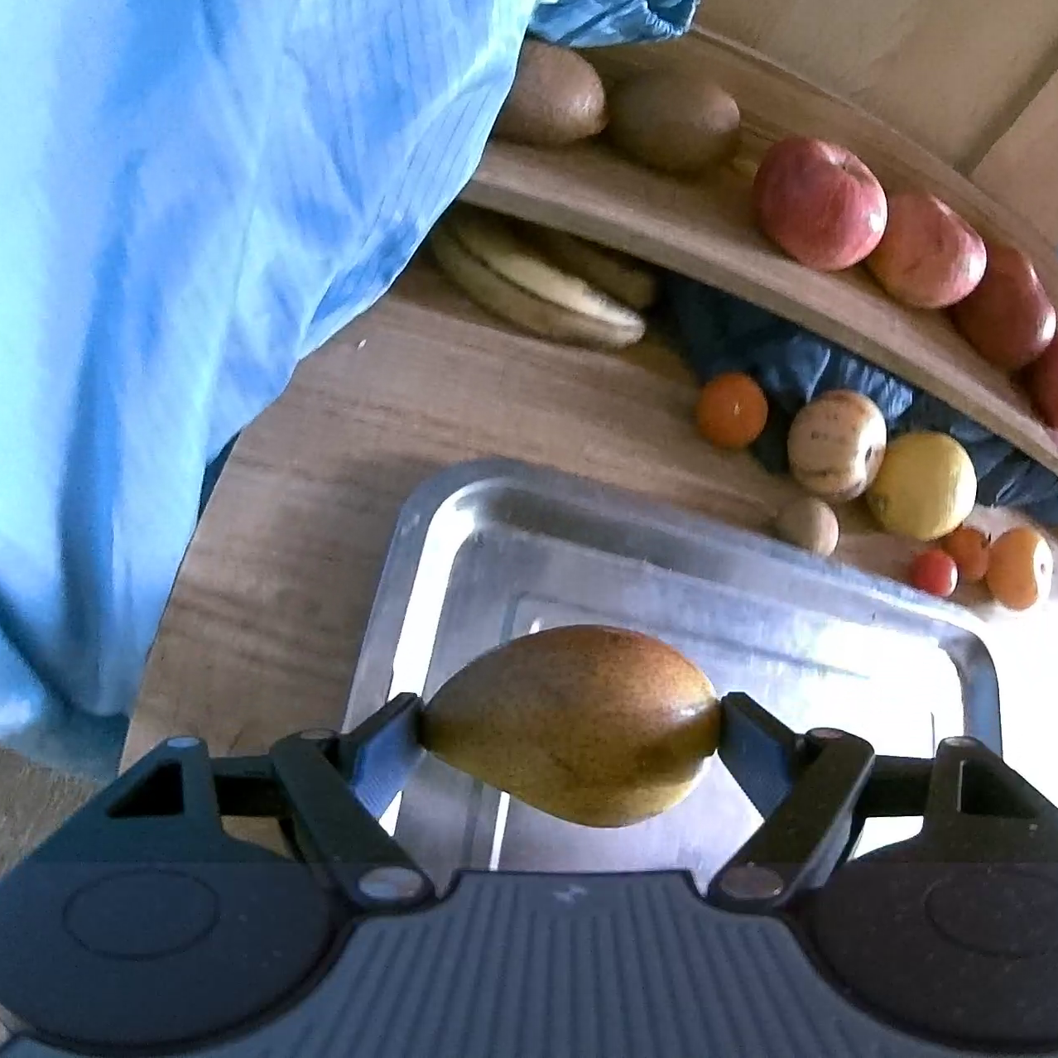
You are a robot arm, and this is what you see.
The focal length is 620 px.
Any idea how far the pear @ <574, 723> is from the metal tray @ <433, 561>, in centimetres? 9.4 cm
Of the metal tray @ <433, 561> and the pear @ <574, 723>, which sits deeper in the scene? the metal tray
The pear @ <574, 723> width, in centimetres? 5.7 cm
